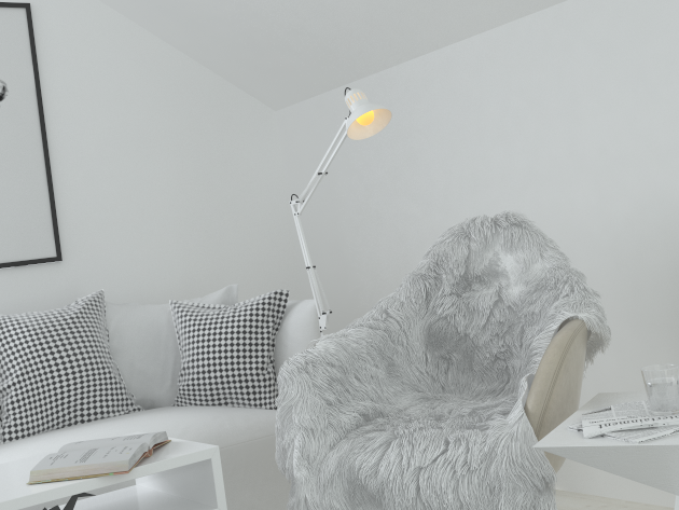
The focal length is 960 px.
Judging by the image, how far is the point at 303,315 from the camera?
3307 millimetres

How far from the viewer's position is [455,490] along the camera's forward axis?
2106 millimetres

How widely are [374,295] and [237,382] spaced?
98cm

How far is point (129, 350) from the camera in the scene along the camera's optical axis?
3461mm

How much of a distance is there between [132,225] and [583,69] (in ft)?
6.48

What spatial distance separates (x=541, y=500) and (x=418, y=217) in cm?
187

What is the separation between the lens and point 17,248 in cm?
373

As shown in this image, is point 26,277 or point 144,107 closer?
point 26,277

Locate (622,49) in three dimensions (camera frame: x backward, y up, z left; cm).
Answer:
(-297, 64, -87)

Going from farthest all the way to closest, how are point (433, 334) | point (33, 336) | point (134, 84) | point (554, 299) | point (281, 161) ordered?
1. point (281, 161)
2. point (134, 84)
3. point (33, 336)
4. point (433, 334)
5. point (554, 299)

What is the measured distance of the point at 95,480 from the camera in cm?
204

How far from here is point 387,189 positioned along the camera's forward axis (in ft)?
12.9

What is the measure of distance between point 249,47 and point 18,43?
95 cm

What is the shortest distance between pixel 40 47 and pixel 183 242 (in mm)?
1023

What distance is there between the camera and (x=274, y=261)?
4.45 m

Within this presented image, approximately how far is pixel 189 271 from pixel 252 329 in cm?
96

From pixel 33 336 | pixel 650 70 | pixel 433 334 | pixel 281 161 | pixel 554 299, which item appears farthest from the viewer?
pixel 281 161

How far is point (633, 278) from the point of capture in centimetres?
305

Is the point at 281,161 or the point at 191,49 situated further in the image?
the point at 281,161

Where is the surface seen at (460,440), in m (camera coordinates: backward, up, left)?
(-2.15, -0.41, -0.26)

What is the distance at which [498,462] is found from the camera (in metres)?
2.06

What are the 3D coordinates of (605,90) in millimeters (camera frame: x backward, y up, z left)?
(-3044, 521, -836)

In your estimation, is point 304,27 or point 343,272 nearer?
point 304,27
